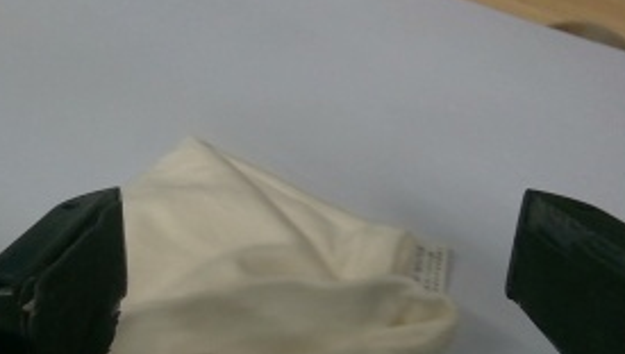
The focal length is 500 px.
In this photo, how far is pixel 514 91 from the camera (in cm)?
22.4

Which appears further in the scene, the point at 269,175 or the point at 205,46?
the point at 205,46

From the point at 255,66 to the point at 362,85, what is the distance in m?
0.053

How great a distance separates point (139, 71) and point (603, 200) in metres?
0.212

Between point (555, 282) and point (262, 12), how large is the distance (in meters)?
0.218

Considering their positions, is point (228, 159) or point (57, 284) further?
point (228, 159)

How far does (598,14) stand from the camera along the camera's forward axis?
28.0 cm

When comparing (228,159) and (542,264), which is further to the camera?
(228,159)

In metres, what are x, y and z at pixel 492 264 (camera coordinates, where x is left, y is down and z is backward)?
(-0.062, 0.031, -0.179)

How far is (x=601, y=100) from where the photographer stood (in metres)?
0.218

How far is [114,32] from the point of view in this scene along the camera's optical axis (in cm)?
26.6

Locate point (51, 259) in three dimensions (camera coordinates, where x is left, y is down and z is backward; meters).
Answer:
(0.036, 0.011, -0.064)

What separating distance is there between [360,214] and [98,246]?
127mm

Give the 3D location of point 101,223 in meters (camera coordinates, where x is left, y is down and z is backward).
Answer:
(0.034, 0.008, -0.077)

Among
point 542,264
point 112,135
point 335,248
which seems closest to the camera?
point 542,264

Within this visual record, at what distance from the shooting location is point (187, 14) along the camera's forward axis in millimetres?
269

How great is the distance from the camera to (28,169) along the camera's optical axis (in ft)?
0.706

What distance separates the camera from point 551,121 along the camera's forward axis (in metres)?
0.213

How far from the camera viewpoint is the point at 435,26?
0.251m

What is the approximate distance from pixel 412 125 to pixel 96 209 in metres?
0.160

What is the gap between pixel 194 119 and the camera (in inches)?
8.87

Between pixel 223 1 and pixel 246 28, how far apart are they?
29mm

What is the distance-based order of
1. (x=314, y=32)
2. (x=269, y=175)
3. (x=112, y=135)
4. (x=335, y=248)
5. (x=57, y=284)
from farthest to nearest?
1. (x=314, y=32)
2. (x=112, y=135)
3. (x=269, y=175)
4. (x=335, y=248)
5. (x=57, y=284)
